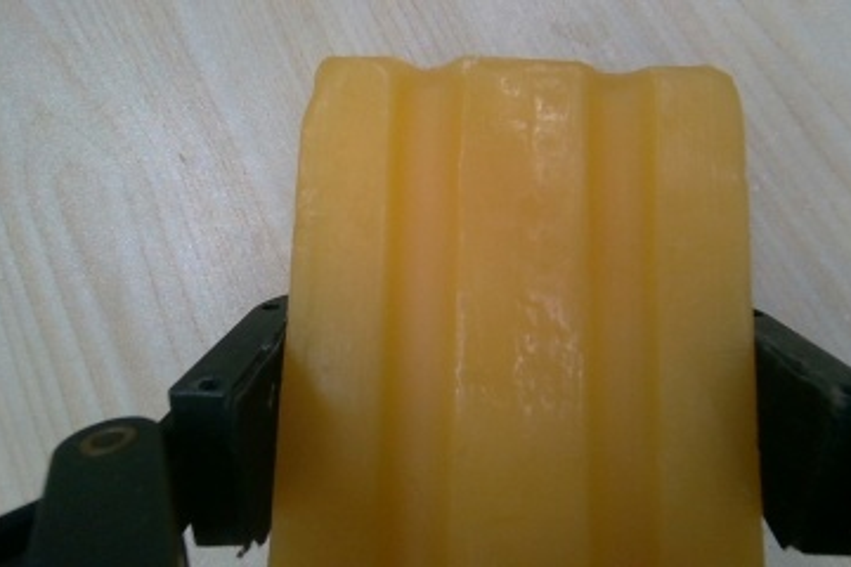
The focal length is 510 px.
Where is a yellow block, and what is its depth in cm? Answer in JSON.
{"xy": [518, 419], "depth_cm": 6.7}
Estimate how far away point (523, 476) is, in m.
0.067
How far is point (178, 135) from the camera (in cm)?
11.3
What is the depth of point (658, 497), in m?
0.068
